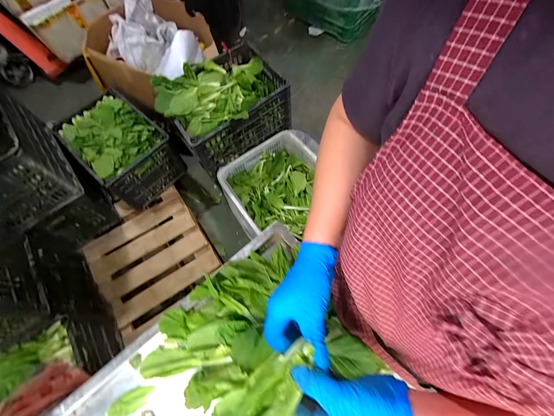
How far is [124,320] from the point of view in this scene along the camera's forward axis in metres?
1.12

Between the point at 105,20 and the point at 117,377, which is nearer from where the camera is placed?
the point at 117,377

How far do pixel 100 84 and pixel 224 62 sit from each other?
655 millimetres

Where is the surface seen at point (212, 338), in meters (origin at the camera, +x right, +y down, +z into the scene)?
(-0.111, 0.227, 0.466)

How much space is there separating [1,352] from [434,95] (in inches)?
51.32

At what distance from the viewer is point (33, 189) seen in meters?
0.96

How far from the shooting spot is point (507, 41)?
155 millimetres

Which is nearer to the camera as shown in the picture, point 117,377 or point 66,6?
point 117,377

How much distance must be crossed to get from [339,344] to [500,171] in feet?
1.11

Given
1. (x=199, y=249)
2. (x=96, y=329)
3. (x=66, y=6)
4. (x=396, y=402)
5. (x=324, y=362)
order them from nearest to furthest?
(x=396, y=402)
(x=324, y=362)
(x=96, y=329)
(x=199, y=249)
(x=66, y=6)

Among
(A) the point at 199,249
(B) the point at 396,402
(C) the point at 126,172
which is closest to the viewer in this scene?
(B) the point at 396,402

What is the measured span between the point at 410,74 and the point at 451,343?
19.8 centimetres

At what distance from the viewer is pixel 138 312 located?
113.6 cm

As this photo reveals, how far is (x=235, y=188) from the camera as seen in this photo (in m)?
1.23

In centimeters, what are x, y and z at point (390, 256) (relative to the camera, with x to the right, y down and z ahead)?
(10.5, 4.4, 24.8)

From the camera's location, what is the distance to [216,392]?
1.352ft

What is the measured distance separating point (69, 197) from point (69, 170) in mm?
145

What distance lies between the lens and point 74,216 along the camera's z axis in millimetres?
1141

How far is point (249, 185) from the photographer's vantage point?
1265 millimetres

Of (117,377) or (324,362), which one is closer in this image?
(324,362)

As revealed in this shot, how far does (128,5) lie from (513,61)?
6.040ft

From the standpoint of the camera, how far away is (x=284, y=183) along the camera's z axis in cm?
118.0

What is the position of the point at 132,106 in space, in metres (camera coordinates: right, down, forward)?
(-0.669, -0.470, 1.245)
